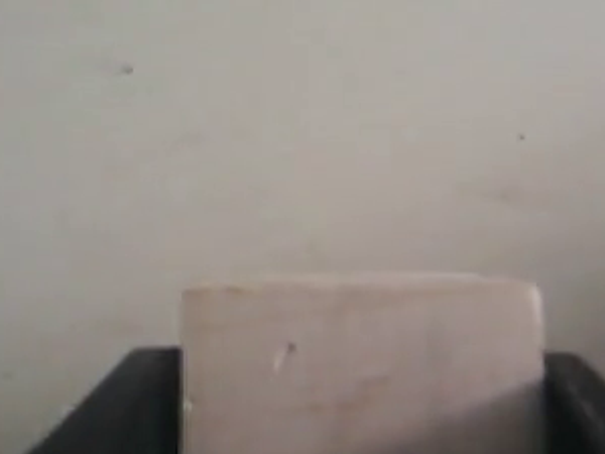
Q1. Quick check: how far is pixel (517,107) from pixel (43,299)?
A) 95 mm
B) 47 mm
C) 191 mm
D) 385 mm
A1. A

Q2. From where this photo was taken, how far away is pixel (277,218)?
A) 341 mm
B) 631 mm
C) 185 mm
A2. C

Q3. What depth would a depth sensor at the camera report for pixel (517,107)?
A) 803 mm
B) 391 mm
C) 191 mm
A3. C

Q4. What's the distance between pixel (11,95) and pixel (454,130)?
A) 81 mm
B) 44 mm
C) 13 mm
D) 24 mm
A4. A

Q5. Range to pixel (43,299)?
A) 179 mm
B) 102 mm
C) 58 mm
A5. A

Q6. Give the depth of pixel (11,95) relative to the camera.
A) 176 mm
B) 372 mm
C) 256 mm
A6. A

